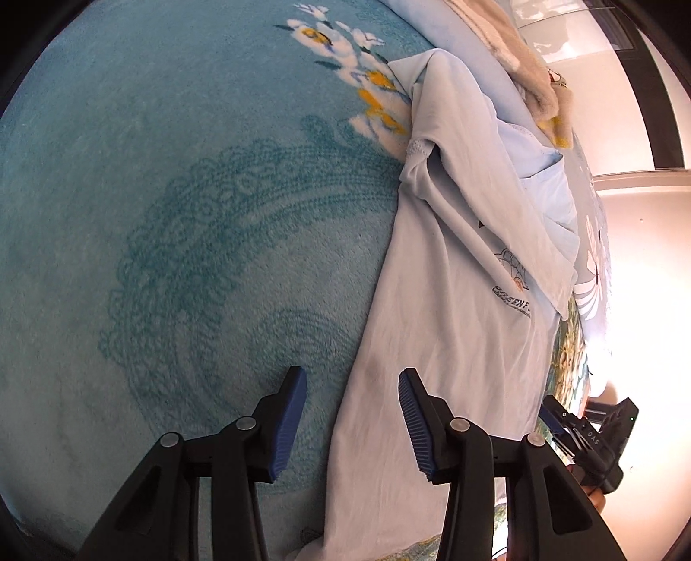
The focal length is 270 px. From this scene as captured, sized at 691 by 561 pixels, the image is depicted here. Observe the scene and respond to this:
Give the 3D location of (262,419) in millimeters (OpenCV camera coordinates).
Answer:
(-29, 39, 79)

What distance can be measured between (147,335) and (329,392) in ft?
0.31

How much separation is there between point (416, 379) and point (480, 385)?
13.7cm

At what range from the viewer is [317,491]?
0.410 feet

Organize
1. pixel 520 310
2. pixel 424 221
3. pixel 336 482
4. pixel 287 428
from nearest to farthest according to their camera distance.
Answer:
pixel 287 428
pixel 336 482
pixel 424 221
pixel 520 310

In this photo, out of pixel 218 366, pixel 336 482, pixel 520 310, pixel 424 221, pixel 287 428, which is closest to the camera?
pixel 287 428

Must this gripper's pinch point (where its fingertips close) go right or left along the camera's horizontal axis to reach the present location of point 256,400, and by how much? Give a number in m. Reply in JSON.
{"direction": "left", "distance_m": 0.043}

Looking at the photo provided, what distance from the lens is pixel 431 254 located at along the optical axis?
162 mm

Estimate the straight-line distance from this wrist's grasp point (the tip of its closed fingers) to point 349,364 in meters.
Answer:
0.009

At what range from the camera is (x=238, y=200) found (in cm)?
10.8

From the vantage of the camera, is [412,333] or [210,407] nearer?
[210,407]

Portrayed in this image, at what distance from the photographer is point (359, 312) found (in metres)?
0.14

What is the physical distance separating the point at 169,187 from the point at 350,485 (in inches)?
7.38

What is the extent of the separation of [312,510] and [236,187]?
181 mm

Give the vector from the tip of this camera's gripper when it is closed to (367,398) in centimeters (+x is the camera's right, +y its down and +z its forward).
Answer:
(1.0, 1.7, 0.9)

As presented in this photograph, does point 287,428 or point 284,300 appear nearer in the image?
point 287,428

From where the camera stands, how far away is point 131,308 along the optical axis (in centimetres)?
8.4

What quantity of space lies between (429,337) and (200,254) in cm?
13.7

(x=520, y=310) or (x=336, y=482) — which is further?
(x=520, y=310)

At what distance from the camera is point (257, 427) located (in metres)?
0.07

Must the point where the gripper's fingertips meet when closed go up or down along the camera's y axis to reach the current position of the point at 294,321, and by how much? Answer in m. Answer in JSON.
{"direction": "up", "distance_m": 0.027}

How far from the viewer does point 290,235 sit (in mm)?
123

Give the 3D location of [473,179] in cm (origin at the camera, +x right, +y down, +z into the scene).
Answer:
(9.4, -9.4, 16.9)

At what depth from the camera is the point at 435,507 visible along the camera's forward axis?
0.18 metres

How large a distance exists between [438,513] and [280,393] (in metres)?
0.23

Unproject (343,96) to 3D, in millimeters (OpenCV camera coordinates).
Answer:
(-4, -138, 137)

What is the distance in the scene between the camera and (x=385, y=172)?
0.503ft
